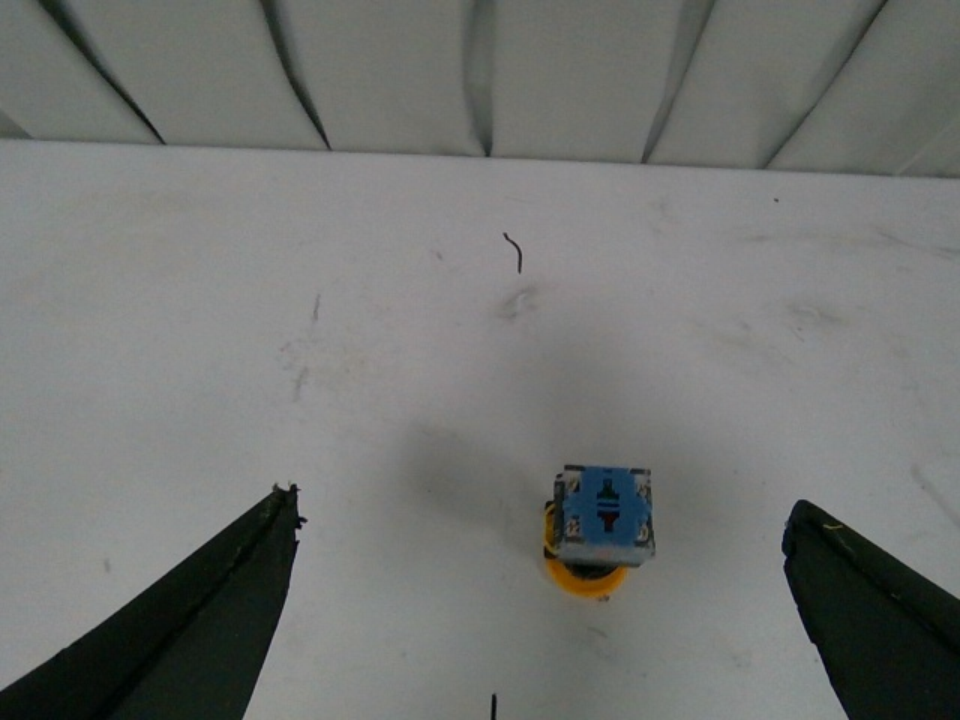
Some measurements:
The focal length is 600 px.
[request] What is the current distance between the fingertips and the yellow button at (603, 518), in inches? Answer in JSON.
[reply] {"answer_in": 4.7}
